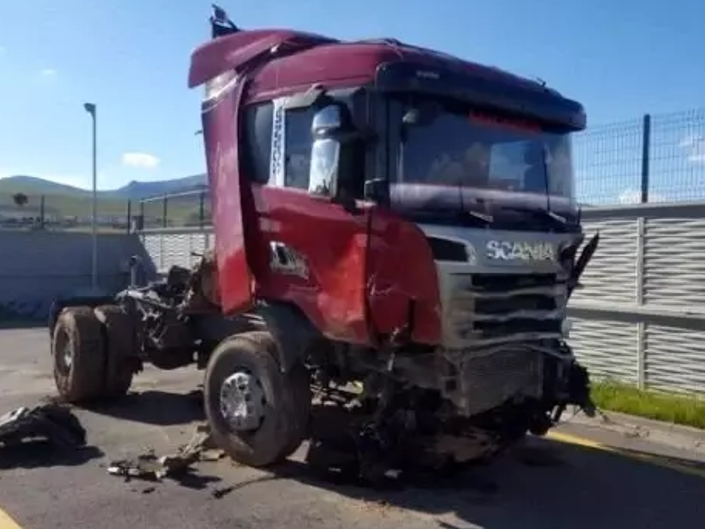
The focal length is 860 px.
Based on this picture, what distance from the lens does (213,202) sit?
7.02m

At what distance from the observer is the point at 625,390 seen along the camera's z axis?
947cm

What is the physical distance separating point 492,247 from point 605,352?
5.09 meters

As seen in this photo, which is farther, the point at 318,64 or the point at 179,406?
the point at 179,406

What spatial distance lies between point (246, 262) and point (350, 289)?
44.7 inches

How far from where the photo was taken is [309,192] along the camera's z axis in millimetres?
5873

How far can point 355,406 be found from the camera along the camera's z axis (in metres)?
7.34

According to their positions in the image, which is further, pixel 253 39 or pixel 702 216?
pixel 702 216

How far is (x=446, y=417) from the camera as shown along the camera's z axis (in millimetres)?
5926

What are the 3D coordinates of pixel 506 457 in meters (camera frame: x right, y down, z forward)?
(1.25, 1.57, 7.02)

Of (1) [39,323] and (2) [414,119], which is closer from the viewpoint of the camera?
(2) [414,119]

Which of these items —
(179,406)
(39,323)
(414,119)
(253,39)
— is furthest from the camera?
(39,323)

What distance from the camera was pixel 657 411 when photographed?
854cm

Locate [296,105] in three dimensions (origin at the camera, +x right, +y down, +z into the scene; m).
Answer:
(-0.38, -1.10, 5.95)

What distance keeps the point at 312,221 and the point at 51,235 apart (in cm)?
1822

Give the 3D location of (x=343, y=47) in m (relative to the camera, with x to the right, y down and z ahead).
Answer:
(-0.06, -1.50, 5.93)

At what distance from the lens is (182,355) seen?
28.4 feet

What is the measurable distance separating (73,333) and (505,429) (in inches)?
185

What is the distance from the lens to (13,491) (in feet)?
18.9

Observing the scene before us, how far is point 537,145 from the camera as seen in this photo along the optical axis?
6.35m

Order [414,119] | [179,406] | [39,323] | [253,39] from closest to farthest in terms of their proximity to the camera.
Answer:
1. [414,119]
2. [253,39]
3. [179,406]
4. [39,323]

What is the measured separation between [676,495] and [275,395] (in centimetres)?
292

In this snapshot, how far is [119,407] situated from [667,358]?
5.85m
